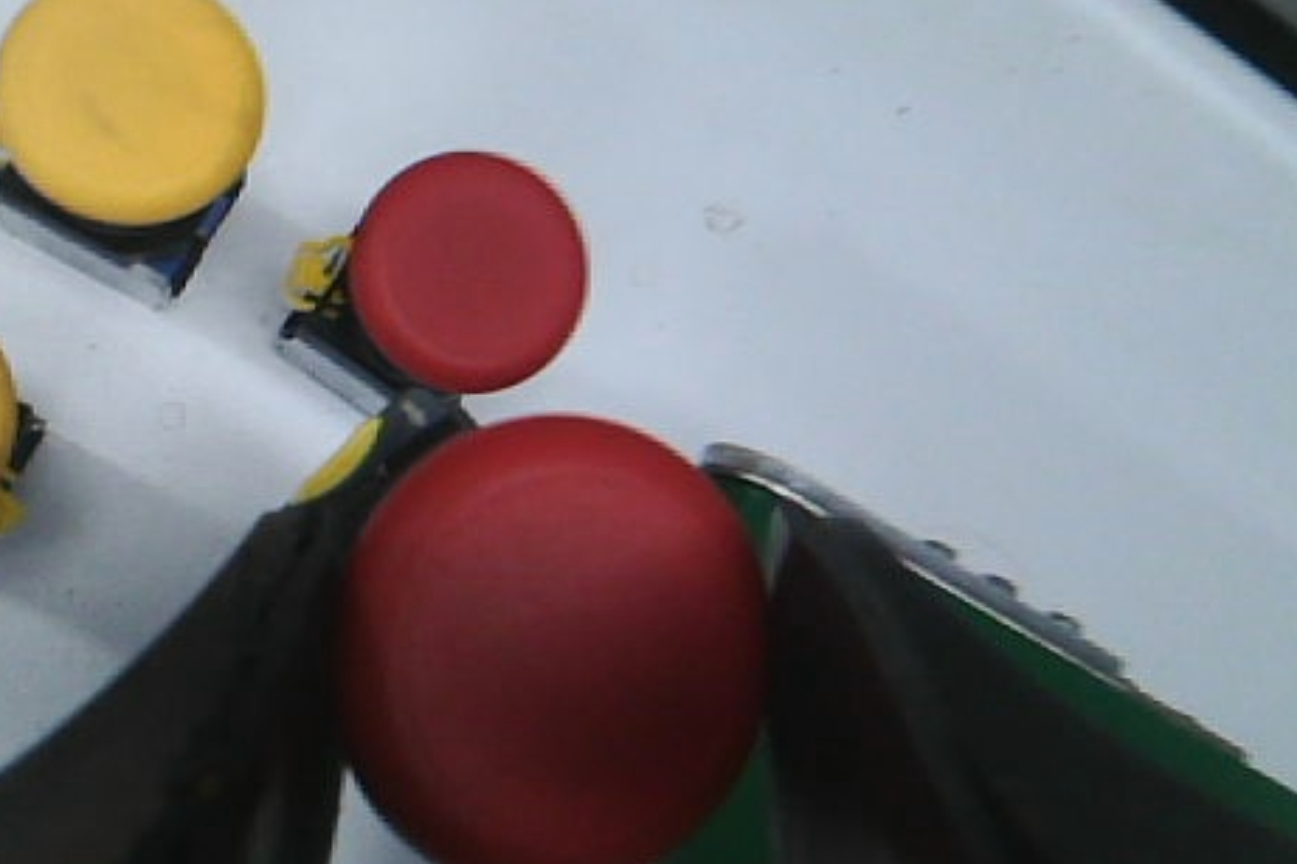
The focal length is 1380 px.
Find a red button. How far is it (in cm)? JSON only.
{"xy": [555, 595], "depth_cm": 11.2}
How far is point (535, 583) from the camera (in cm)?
11.2
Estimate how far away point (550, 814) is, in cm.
10.8
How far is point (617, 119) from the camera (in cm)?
30.7
